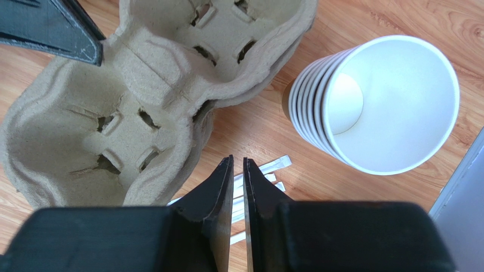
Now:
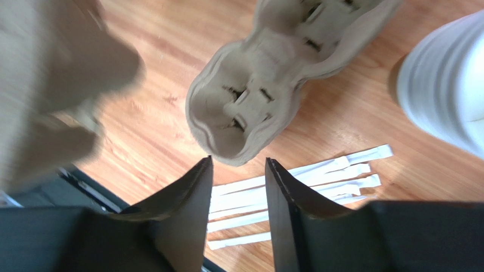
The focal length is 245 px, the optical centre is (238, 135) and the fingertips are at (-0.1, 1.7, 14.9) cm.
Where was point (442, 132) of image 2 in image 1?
[320, 143]
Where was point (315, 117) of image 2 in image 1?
[225, 135]
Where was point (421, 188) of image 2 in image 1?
[314, 189]
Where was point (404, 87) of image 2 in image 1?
[293, 109]
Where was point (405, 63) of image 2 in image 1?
[292, 89]
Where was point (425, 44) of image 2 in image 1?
[304, 76]
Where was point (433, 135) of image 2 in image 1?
[315, 145]
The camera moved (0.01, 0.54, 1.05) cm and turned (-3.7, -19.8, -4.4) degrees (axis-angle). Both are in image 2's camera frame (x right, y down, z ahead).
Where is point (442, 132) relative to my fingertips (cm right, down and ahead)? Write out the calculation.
Match in image 1: (320, 143)
Lens distortion: small, but the shift is too small to rely on once the turn is undone
Estimated depth ≈ 14.5 cm
Right of the camera ≈ 12.3 cm
Down from the camera ≈ -0.2 cm
From the fingertips = (right, down, depth) − fingertips = (12.3, -0.2, 14.5) − (-0.1, 1.7, 14.9) = (12.4, -1.9, -0.4) cm
Between the fingers? no
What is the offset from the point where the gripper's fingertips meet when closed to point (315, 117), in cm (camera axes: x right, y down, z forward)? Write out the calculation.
Match in image 1: (225, 135)
Lens distortion: small
Corrected for the turn = (225, 135) rotated by (3.7, 19.8, 4.4) degrees = (312, 121)
Parallax in y = 121 − 117 = 4 px, too small to triangulate
Estimated depth ≈ 29.9 cm
Right of the camera = (x − centre x) × depth / focal length = (315 − 238) × 29.9 / 245 = 9.4 cm
Down from the camera = (y − centre y) × depth / focal length = (117 − 135) × 29.9 / 245 = -2.2 cm
From the fingertips = (right, down, depth) − fingertips = (9.4, -2.2, 29.9) − (-0.1, 1.7, 14.9) = (9.5, -3.9, 15.0) cm
Between the fingers? no
